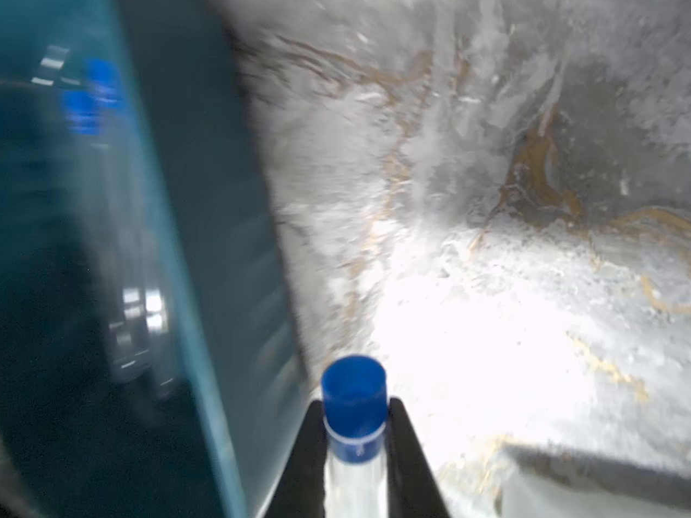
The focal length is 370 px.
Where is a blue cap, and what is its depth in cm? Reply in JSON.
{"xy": [355, 378], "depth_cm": 8.3}
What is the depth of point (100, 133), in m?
0.193
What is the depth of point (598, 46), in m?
0.111
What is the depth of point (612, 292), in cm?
12.3
